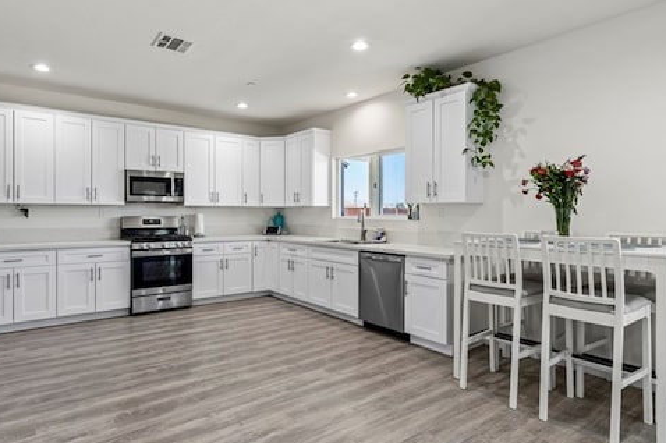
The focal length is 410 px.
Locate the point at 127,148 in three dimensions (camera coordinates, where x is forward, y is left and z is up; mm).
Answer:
(4894, 2588, 920)

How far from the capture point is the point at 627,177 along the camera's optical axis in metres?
3.19

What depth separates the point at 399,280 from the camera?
4049 mm

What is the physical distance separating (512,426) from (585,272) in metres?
1.48

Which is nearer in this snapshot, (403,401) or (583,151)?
(403,401)

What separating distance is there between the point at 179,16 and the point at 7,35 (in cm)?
151

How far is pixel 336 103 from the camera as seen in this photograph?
544 centimetres

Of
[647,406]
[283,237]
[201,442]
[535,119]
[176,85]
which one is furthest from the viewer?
[283,237]

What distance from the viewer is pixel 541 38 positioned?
11.7 ft

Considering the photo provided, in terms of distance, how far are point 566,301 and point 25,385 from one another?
145 inches

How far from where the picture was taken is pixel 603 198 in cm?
329

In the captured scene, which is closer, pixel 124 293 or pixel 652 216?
pixel 652 216

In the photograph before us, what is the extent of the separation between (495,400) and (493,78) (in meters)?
2.77

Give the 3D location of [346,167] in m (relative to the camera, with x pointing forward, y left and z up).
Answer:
(5.79, -0.17, 0.76)

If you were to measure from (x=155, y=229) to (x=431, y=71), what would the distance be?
385cm

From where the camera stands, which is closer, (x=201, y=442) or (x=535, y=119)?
(x=201, y=442)

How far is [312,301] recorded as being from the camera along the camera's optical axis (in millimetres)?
5087

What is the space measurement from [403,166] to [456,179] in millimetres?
1106

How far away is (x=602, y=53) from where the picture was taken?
329cm

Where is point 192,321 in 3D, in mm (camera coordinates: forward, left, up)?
(4537, 1603, -1131)

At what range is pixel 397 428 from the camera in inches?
95.5

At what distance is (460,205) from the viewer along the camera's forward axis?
4232 mm

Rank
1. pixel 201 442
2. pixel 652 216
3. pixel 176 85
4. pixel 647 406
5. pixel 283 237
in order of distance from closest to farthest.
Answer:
pixel 201 442 < pixel 647 406 < pixel 652 216 < pixel 176 85 < pixel 283 237
